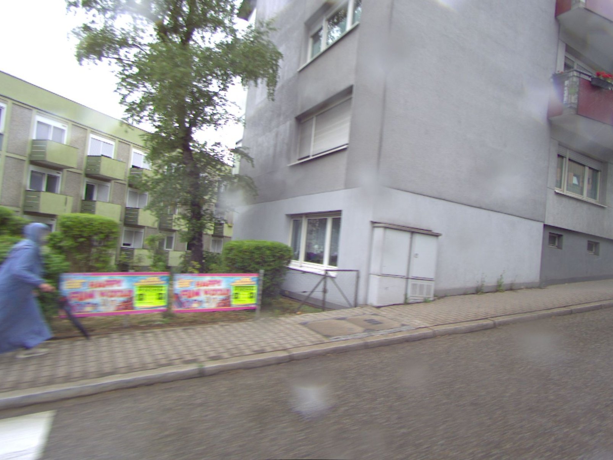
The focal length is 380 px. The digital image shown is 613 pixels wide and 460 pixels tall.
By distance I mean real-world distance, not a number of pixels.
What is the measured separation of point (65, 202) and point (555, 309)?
78.3 feet

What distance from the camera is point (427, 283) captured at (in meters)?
8.00

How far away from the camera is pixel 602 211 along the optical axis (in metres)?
12.4

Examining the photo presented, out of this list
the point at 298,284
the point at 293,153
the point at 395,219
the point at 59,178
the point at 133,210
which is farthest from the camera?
the point at 133,210

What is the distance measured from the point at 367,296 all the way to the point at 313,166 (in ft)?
12.4

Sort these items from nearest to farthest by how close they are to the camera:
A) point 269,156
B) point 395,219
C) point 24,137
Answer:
1. point 395,219
2. point 269,156
3. point 24,137

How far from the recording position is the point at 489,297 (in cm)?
846

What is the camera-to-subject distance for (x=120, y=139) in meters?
26.3

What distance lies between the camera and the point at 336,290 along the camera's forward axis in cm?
829

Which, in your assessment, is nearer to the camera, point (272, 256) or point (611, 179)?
point (272, 256)

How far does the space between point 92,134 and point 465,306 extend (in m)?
25.2

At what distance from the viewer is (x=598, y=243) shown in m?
12.4

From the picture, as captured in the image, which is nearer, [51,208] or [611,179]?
[611,179]

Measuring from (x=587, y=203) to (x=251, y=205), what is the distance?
1091 cm

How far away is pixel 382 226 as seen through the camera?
7.38m

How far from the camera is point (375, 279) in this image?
291 inches

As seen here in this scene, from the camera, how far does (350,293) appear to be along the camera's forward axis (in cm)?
783

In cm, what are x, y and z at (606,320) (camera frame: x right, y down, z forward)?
(561, 162, 701)

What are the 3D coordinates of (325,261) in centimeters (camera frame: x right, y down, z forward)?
(47, 75, 927)

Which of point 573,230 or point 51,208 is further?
point 51,208

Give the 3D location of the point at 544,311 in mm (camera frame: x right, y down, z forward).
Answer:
(4808, 1567, 7560)

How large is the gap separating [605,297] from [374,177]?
6.41 m

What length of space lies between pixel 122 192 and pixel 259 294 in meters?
23.3
